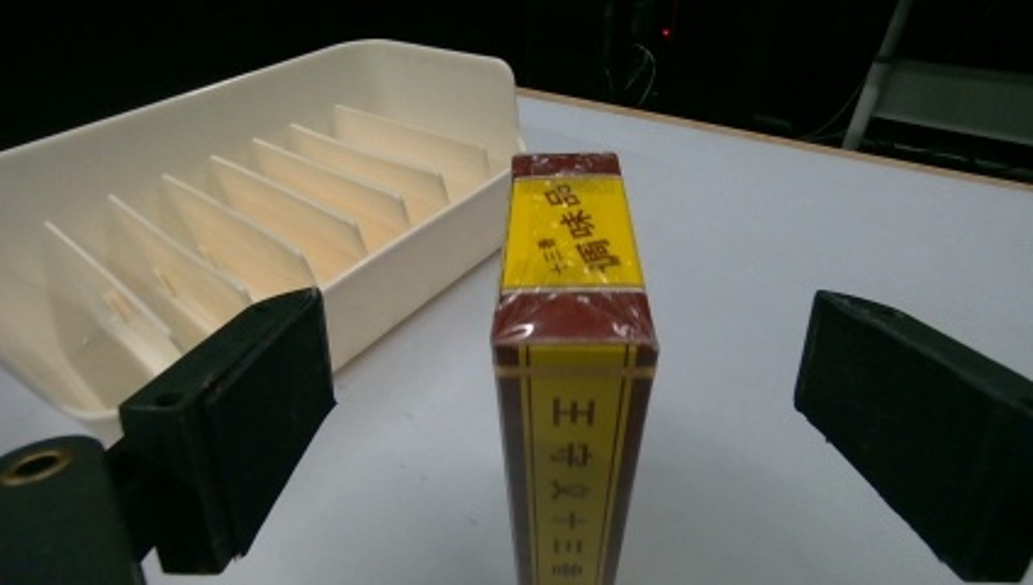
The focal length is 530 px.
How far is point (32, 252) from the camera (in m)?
0.23
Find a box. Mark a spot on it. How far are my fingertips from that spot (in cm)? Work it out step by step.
Where the fingertips would meet: pixel (557, 323), depth ≈ 11.2 cm
Box: pixel (573, 354), depth ≈ 6.1 cm
Forward = object depth − fingertip depth = 6.1 − 11.2 = -5.1 cm
Right of the fingertips ≈ -0.2 cm
Down from the fingertips ≈ 0.1 cm
Distance = √(forward² + right² + down²) = √((-5.1)² + (-0.2)² + 0.1²) = 5.1 cm
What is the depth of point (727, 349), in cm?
23.0
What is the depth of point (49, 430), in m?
0.22
